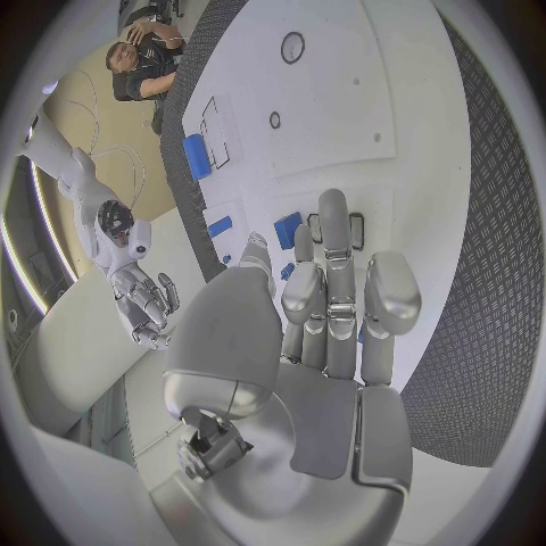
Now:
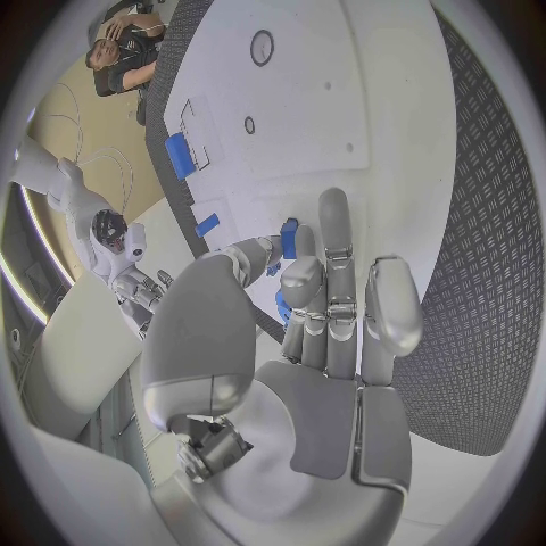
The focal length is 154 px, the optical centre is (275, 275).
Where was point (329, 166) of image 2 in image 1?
[355, 157]
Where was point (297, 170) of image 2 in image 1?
[322, 162]
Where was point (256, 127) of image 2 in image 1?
[282, 122]
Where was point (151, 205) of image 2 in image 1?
[161, 214]
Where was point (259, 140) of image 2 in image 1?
[285, 135]
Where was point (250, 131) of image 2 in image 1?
[275, 126]
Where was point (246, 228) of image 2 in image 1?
[260, 230]
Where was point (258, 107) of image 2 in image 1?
[285, 102]
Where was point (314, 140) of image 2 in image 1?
[341, 132]
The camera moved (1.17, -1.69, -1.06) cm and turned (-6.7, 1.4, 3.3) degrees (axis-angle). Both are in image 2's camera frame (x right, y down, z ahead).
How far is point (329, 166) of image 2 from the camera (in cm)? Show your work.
In image 1: (355, 157)
Lens distortion: too large to triangulate
Depth by eye: about 8.2 cm
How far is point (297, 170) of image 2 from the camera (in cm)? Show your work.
In image 1: (322, 162)
Lens distortion: too large to triangulate
Depth by eye: about 9.9 cm
